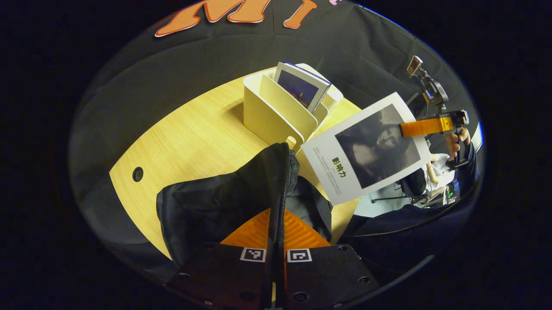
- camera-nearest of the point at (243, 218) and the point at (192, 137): the point at (243, 218)
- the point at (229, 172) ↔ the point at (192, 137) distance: 19 cm
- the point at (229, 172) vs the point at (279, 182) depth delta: 24 cm
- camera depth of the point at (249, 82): 33 cm
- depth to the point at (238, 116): 48 cm
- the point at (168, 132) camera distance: 39 cm
